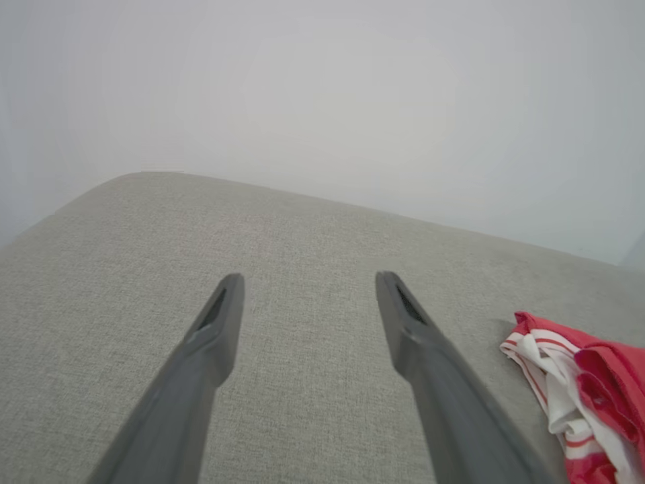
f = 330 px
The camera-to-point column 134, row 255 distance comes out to 12.0 inches.
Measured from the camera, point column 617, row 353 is 9.0 inches away.
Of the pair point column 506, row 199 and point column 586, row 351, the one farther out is point column 506, row 199.
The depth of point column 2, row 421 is 6.6 inches.
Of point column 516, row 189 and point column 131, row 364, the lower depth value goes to point column 131, row 364.
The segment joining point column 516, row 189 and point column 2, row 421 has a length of 31.4 inches.
